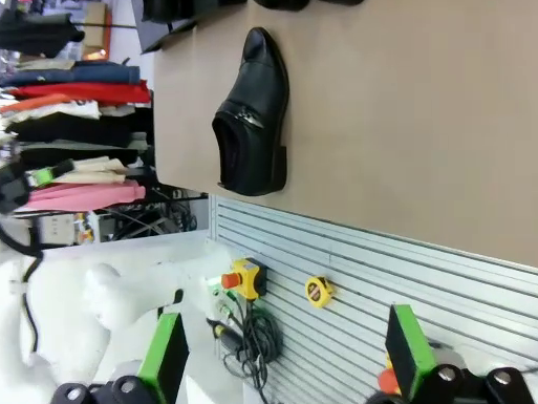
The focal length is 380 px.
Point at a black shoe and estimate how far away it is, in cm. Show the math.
Pixel: (249, 119)
Opposite edges: (219, 110), (285, 112)
Span in pixels = √((285 - 219)² + (112 - 110)²) = 66 px
Physical span ≈ 10.2 cm
Distance = focal length · physical span / span in pixels = 380 · 10.2 / 66 = 58.7 cm
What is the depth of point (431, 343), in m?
0.557
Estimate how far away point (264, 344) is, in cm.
91.9
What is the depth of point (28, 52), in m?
1.602
